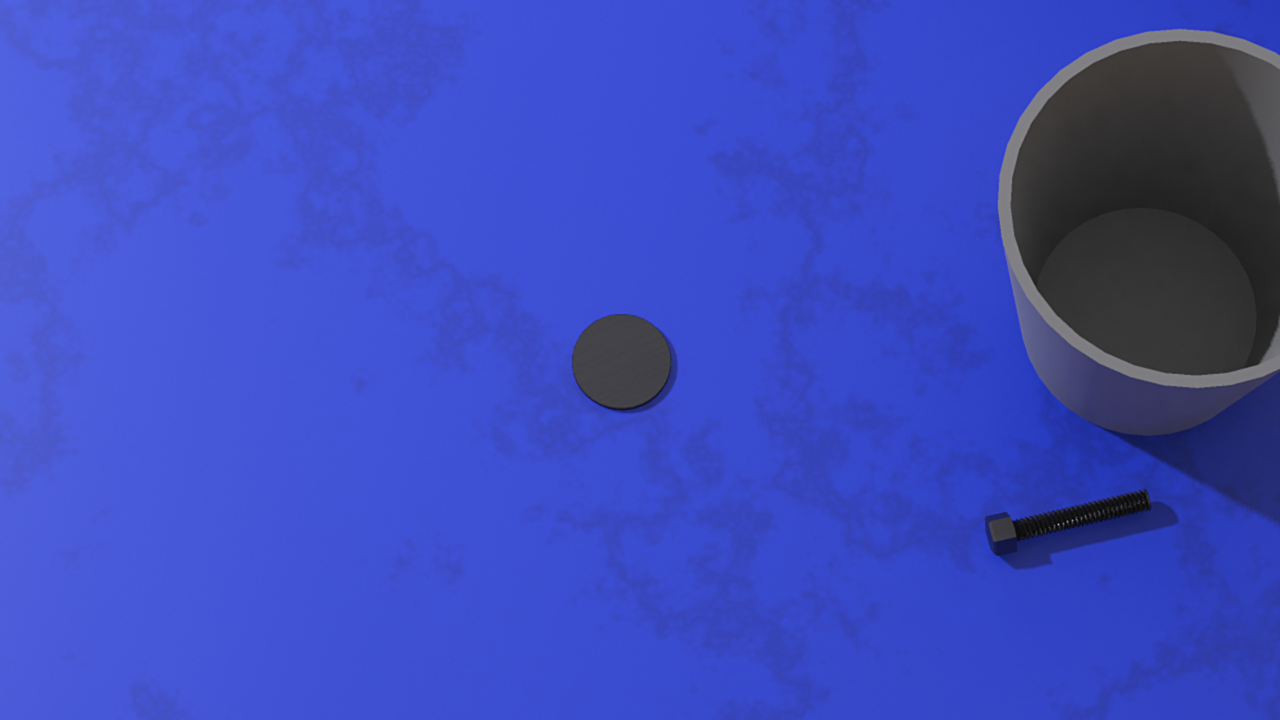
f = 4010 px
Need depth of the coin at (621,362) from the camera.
103.2 cm

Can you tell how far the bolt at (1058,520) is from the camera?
101.5 cm

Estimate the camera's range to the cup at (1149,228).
104.2 cm

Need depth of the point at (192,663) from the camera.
101.0 cm

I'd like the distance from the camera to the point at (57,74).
105.7 cm

